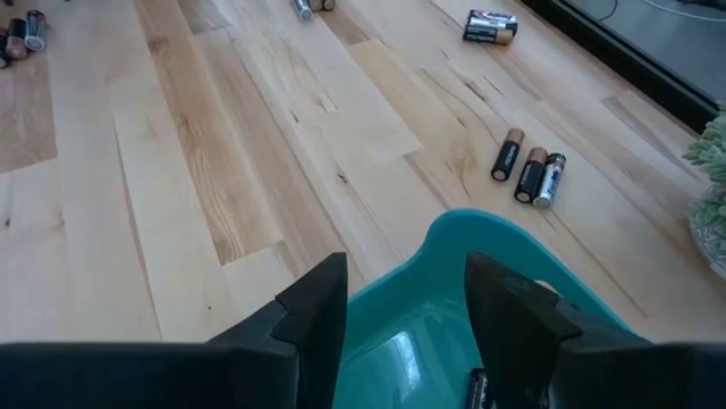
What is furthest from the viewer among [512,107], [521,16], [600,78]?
[521,16]

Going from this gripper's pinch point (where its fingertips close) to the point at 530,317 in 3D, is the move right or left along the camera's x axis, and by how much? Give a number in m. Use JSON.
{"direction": "right", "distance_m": 0.019}

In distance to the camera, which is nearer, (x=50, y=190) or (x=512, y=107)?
(x=50, y=190)

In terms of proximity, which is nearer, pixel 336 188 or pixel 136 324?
pixel 136 324

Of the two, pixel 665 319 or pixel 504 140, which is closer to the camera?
pixel 665 319

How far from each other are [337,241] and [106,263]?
150mm

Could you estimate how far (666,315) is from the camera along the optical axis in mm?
228

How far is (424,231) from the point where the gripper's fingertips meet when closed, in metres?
0.149

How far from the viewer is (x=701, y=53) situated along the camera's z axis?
181.9cm

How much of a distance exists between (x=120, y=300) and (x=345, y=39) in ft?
0.996

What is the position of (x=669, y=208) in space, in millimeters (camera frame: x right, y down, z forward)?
(225, 1, 272)

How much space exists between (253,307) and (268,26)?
29.9 cm

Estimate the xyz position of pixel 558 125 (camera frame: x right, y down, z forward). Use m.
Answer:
(0.164, -0.071, 0.317)

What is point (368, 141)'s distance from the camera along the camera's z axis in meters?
0.300

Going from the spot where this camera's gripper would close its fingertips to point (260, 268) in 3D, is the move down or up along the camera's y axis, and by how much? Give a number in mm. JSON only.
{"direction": "down", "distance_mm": 21}

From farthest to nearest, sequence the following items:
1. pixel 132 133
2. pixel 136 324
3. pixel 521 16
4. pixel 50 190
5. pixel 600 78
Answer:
pixel 521 16 → pixel 600 78 → pixel 132 133 → pixel 50 190 → pixel 136 324

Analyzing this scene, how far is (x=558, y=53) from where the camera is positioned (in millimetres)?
373

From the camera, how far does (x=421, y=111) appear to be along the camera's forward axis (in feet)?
1.052

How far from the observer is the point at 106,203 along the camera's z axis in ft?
0.852

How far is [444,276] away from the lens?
0.685 ft

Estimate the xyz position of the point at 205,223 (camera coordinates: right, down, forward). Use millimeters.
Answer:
(-114, 11, 254)

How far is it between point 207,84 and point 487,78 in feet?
0.855

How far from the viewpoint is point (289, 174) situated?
279mm

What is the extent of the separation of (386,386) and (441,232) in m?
0.091

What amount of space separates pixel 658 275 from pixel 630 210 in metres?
0.051

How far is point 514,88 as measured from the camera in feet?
1.123

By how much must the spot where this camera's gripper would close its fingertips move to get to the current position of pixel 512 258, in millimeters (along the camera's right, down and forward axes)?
(56, 6, 63)
